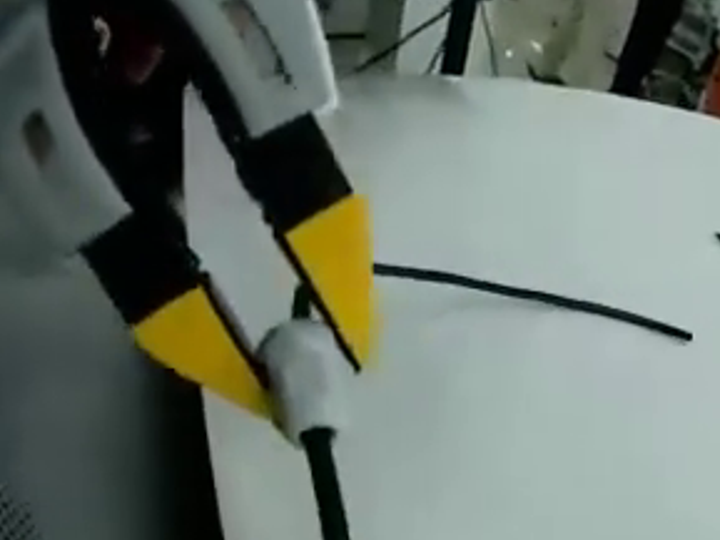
Q: What depth would a depth sensor at the camera report for the spot at (317, 270)?
[A] 0.13 meters
[B] 0.07 meters
A: [A] 0.13 meters
Q: Along the viewing direction, how far away is the spot at (262, 319)?
[A] 0.16 meters
[B] 0.30 meters
A: [B] 0.30 meters
Q: Depth order question: does the spot at (108, 165) come after the spot at (432, 3) going away from the camera?
[A] Yes
[B] No
A: [B] No
